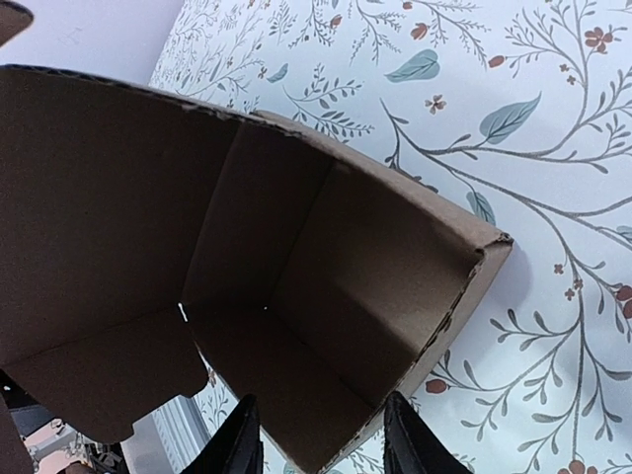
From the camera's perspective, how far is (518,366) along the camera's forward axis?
11.2 cm

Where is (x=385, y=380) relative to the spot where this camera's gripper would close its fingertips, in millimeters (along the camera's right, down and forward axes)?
(33, 20, 61)

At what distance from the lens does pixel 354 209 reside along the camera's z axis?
172 millimetres

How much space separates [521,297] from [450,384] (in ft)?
0.164

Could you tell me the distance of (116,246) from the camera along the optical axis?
0.418 ft

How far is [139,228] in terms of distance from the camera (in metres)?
0.133

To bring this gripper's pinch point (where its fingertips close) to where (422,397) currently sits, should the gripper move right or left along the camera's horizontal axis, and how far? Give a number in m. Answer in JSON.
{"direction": "right", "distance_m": 0.048}

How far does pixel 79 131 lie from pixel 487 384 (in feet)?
0.602

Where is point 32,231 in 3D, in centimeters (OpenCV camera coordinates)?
(-10.6, -0.1, 9.5)

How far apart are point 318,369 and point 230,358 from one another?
49 mm

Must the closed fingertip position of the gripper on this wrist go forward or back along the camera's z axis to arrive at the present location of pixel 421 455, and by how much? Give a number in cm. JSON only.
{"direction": "back", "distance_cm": 3.4}

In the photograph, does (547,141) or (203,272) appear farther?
(203,272)

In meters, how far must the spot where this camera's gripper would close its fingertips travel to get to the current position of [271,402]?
0.061

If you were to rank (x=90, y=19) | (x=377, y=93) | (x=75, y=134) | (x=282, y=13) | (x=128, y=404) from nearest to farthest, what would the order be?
(x=75, y=134), (x=128, y=404), (x=377, y=93), (x=282, y=13), (x=90, y=19)

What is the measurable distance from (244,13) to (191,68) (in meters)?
0.142

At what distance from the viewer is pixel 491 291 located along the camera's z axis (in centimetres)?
12.5

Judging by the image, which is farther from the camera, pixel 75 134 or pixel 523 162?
pixel 523 162

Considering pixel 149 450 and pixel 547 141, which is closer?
pixel 547 141

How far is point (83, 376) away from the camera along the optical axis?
0.110m

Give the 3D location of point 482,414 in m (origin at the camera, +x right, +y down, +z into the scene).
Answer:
(0.071, 0.077, 0.119)

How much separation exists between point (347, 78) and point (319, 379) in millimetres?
178

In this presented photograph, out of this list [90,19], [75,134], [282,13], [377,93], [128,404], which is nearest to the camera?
[75,134]

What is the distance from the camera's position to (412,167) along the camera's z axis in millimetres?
159

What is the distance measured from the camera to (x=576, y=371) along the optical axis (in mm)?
94

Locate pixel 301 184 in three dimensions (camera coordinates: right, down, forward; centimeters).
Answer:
(-0.8, -2.6, 17.5)

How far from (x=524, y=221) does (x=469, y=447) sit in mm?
102

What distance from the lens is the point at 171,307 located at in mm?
165
